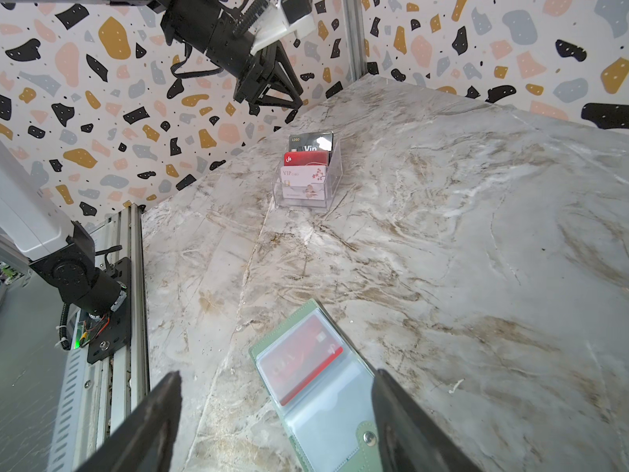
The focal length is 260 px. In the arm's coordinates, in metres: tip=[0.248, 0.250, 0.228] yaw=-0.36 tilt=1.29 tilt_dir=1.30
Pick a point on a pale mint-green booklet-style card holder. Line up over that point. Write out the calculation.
Pale mint-green booklet-style card holder: at (317, 377)
Going straight down, the gripper lands at: (348, 469)
Error right in the picture ≈ -0.016 m
Error up in the picture ≈ 0.069 m
Picture right, in the arm's axes = (cos(yaw), sin(yaw)) = (cos(-0.36), sin(-0.36)) = (0.936, -0.352)
Picture up, in the arm's axes = (-sin(yaw), cos(yaw)) = (0.352, 0.936)
Move = error right × picture right + error up × picture up = -0.016 × (0.936, -0.352) + 0.069 × (0.352, 0.936) = (0.009, 0.070) m
Target = tip + move = (0.248, 0.250) + (0.009, 0.070) = (0.257, 0.320) m
Length of the move = √(0.009² + 0.070²) = 0.071 m
Lined up already (within 0.02 m)? 0.071 ≥ 0.02, so no
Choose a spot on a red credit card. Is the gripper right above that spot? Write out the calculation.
Red credit card: at (304, 158)
Going straight down, the gripper lands at: (348, 469)
Error right in the picture ≈ 0.012 m (as if seen from straight overhead; perspective puts the point's pixel left of the landing spot)
Error up in the picture ≈ 0.392 m
Picture right, in the arm's axes = (cos(yaw), sin(yaw)) = (cos(-0.36), sin(-0.36)) = (0.936, -0.352)
Picture up, in the arm's axes = (-sin(yaw), cos(yaw)) = (0.352, 0.936)
Move = error right × picture right + error up × picture up = 0.012 × (0.936, -0.352) + 0.392 × (0.352, 0.936) = (0.149, 0.363) m
Target = tip + move = (0.248, 0.250) + (0.149, 0.363) = (0.397, 0.613) m
Length of the move = √(0.149² + 0.363²) = 0.392 m
Lined up (within 0.02 m)? 0.392 ≥ 0.02, so no
